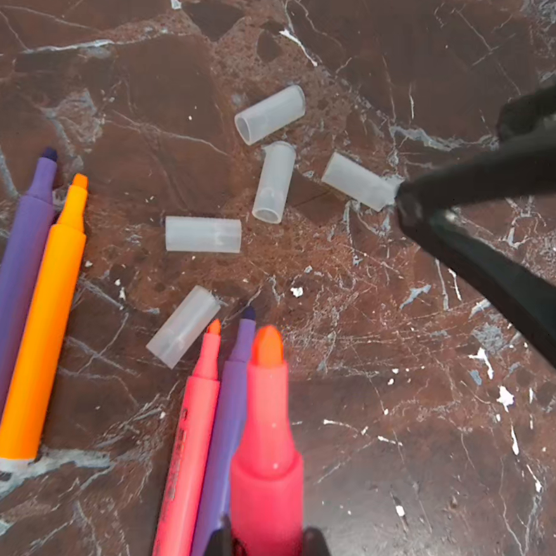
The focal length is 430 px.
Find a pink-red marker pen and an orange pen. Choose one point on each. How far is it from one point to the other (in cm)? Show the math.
Pink-red marker pen: at (269, 467), depth ≈ 7.4 cm
Orange pen: at (24, 417), depth ≈ 17.5 cm
Gap in the image plane ≈ 10.1 cm
Depth gap = 17.5 - 7.4 = 10.1 cm
Straight-line distance = √(gap in the image plane² + depth gap²) = √(10.1² + 10.1²) = 14.3 cm
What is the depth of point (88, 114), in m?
0.21
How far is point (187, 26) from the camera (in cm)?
23.0
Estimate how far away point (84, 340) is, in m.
0.20
